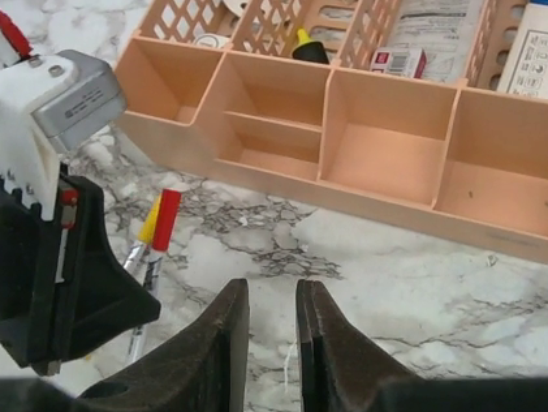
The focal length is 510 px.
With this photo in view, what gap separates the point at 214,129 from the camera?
14.51 inches

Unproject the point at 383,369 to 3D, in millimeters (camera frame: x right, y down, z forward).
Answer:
(17, 26, 80)

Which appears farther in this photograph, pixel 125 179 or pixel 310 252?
pixel 125 179

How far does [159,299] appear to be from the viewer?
396mm

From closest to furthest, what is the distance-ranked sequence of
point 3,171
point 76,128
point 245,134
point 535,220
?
point 76,128, point 3,171, point 535,220, point 245,134

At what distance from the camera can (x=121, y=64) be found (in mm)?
384

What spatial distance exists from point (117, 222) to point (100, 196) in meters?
0.186

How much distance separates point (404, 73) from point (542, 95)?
98 millimetres

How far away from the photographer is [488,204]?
0.354m

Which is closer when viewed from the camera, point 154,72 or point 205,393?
point 205,393

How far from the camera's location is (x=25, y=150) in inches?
8.92

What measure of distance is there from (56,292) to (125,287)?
55mm

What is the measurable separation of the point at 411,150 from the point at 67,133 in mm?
229

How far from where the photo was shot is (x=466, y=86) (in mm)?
300

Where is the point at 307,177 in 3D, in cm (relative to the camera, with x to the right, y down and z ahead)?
(2.6, -2.1, 39.0)

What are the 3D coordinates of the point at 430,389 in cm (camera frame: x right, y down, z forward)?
(1.1, 1.2, 3.3)

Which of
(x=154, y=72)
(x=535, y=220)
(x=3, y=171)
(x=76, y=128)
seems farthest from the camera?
(x=154, y=72)

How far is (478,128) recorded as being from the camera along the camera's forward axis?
0.325 metres

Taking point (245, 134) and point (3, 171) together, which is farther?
point (245, 134)

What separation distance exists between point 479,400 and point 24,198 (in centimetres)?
25.1

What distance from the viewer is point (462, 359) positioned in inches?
12.59

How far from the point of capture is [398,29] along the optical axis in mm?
422

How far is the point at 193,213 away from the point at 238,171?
0.195 ft
